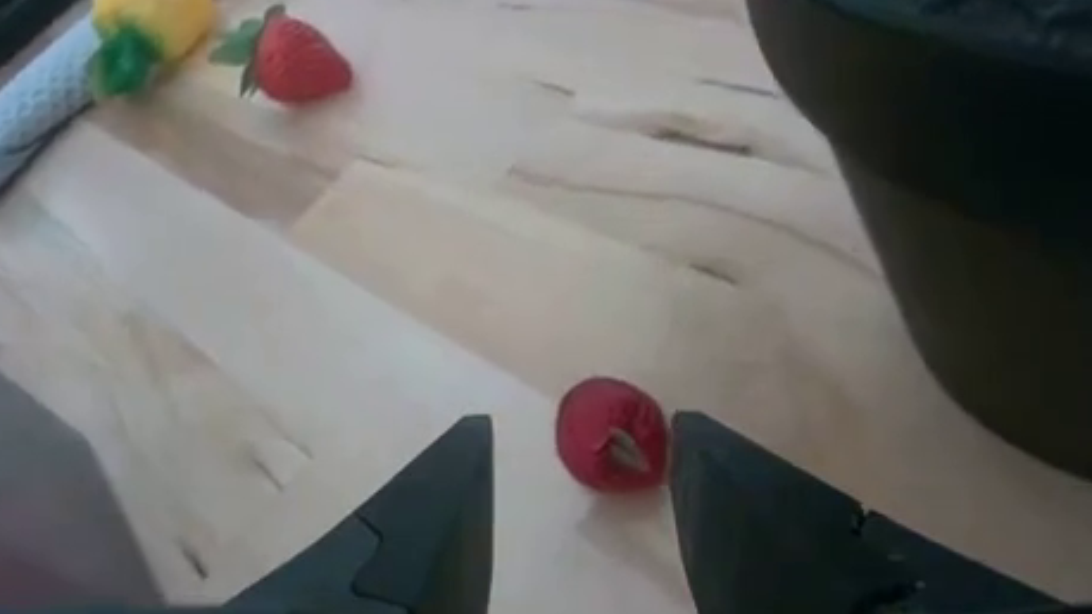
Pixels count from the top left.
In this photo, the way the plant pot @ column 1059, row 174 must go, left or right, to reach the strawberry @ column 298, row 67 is left.
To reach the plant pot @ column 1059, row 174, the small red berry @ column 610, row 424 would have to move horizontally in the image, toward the right.
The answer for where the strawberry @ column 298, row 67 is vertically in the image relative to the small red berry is up.
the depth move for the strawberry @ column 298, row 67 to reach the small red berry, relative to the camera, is closer
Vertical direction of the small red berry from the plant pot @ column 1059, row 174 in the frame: down
